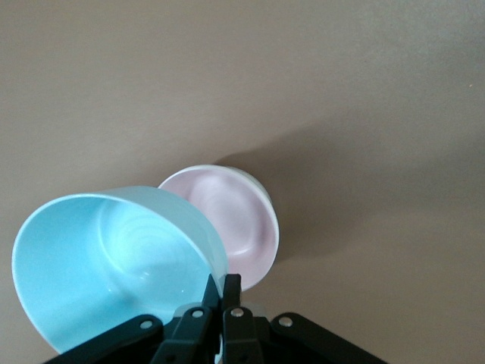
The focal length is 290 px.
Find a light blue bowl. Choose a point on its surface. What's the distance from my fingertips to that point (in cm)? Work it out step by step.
Where the fingertips would meet: pixel (225, 290), depth ≈ 16.4 cm
Light blue bowl: pixel (104, 258), depth ≈ 19.2 cm
Forward = object depth - fingertip depth = 19.2 - 16.4 = 2.8 cm
Right of the fingertips ≈ -8.1 cm
Down from the fingertips ≈ -1.0 cm
Distance = √(forward² + right² + down²) = √(2.8² + (-8.1)² + (-1.0)²) = 8.6 cm
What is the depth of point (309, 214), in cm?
28.2
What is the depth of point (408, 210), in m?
0.259
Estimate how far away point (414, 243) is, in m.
0.265
